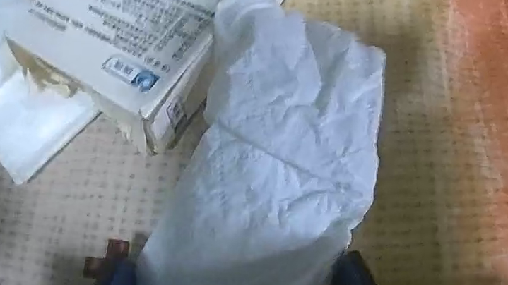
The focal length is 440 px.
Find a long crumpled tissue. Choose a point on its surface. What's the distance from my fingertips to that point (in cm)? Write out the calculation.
Where the fingertips would meet: at (238, 274), depth ~ 12.9 cm
Long crumpled tissue: at (282, 202), depth ~ 11.0 cm
Forward = object depth - fingertip depth = 11.0 - 12.9 = -1.9 cm
Right of the fingertips ~ 1.1 cm
Down from the fingertips ~ -2.4 cm
Total distance = sqrt(forward**2 + right**2 + down**2) = sqrt((-1.9)**2 + 1.1**2 + (-2.4)**2) = 3.3 cm
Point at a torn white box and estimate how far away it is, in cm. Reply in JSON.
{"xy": [169, 19], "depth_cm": 13.2}
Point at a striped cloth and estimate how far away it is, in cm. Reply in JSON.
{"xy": [487, 5], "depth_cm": 15.0}
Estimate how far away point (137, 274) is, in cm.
11.6
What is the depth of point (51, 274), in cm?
13.1
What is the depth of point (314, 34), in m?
0.125
